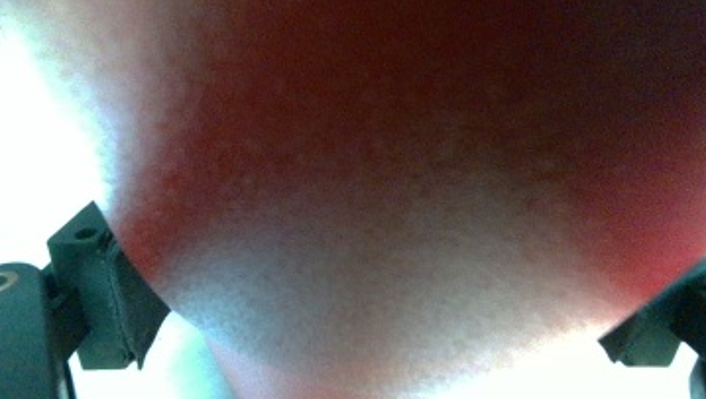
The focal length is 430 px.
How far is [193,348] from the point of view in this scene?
0.520 feet

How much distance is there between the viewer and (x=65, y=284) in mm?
68

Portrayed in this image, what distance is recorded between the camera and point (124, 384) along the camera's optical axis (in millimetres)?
142

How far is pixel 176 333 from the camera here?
0.162 m

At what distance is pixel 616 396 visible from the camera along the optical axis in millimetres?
157

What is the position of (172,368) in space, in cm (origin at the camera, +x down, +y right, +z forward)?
(6.1, -6.5, 15.1)

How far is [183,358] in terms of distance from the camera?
0.154 meters

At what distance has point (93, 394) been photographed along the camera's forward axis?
13.7cm

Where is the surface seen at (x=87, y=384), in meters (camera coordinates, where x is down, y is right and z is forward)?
(0.062, -0.089, 0.139)

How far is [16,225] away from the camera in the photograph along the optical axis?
0.183 m

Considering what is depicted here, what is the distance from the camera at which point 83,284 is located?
0.068 metres

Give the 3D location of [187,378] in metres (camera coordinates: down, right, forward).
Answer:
(0.064, -0.059, 0.150)
